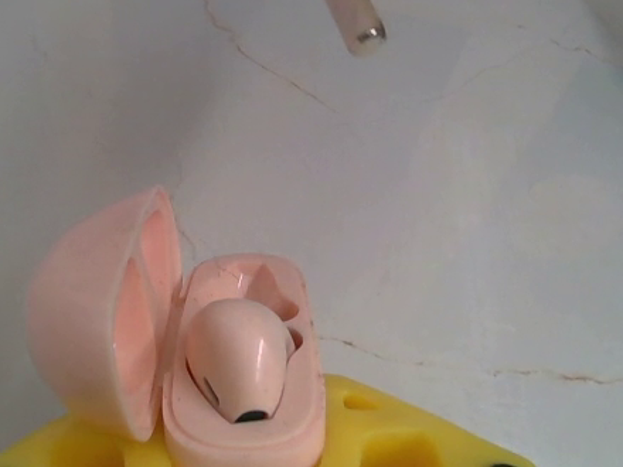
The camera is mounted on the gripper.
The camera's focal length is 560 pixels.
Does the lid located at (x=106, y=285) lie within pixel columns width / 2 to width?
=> no
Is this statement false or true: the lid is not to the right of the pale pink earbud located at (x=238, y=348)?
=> true
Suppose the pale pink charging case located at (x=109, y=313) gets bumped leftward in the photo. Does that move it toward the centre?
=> no
